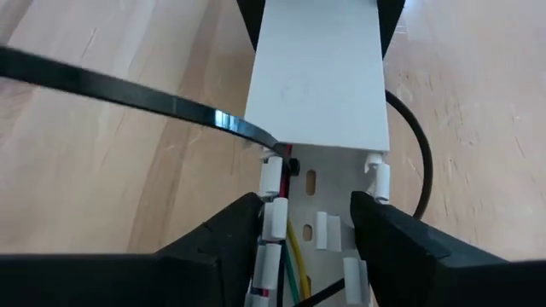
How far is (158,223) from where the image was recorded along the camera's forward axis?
14.4 cm

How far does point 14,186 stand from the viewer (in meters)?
0.14

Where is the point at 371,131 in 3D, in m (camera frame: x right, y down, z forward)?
(0.032, -0.008, 0.092)

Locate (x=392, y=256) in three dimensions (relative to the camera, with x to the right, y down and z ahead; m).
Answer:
(0.031, 0.026, 0.072)

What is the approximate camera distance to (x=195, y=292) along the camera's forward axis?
5.1 centimetres

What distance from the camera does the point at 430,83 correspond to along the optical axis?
0.702ft

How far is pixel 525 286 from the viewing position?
3.8 cm

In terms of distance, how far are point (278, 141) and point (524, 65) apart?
263 mm

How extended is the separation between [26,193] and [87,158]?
0.107 ft

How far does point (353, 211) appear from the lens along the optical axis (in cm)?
9.8

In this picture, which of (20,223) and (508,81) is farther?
(508,81)

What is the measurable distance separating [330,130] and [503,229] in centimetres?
15.3

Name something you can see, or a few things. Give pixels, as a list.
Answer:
- black ziptie (129, 95)

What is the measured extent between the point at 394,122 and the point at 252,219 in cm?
14.8

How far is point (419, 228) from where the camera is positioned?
0.235ft

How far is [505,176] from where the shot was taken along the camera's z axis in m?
0.19

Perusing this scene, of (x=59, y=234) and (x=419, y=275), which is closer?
(x=419, y=275)

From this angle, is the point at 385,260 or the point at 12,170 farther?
the point at 12,170
